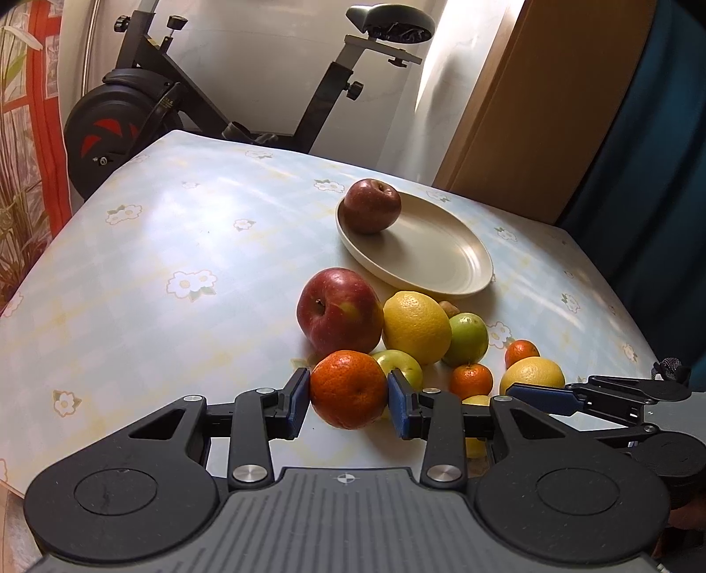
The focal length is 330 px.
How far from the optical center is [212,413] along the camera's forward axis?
0.307 feet

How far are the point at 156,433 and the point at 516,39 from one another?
0.669 meters

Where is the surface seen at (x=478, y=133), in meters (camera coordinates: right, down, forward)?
(0.241, -0.305, 0.520)

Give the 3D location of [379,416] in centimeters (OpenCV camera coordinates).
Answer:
(1.4, 5.3, 14.1)

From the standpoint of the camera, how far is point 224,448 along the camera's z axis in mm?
179

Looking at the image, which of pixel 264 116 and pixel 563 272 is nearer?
pixel 563 272

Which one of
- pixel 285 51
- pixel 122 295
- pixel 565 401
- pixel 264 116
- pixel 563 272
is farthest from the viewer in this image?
pixel 264 116

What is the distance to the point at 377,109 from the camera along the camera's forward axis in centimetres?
101.2

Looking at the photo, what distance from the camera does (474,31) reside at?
506 millimetres

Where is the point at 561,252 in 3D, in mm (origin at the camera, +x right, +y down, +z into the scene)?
(423, -92, 549)

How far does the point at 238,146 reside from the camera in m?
0.489

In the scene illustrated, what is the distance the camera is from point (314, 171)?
18.71 inches

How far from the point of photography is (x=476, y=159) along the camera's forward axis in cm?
55.7

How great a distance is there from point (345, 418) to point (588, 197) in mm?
785

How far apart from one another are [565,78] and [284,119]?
891 millimetres

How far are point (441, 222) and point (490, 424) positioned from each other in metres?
0.378

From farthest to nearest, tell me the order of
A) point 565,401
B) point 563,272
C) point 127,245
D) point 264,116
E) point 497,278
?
1. point 264,116
2. point 563,272
3. point 497,278
4. point 127,245
5. point 565,401

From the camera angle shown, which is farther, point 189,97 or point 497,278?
point 189,97

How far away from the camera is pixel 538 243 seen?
536 mm

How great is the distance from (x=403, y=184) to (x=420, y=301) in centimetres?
35.1

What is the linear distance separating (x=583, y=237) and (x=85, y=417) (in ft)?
3.047

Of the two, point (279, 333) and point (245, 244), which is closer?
point (279, 333)

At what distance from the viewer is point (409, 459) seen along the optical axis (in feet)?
0.681
